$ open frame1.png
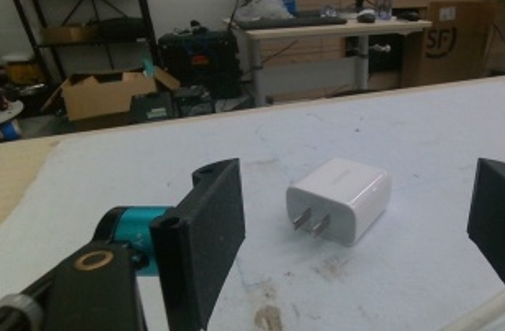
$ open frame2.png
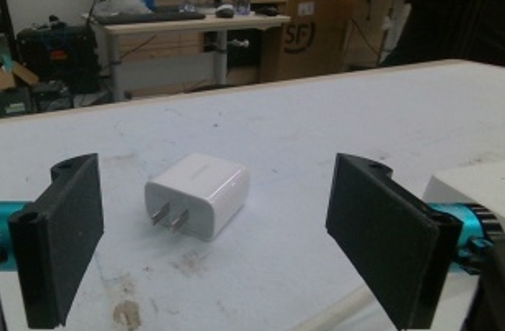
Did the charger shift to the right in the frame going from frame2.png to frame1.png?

Yes

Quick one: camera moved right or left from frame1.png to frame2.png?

Right

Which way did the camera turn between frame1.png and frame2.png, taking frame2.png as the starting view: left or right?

Left

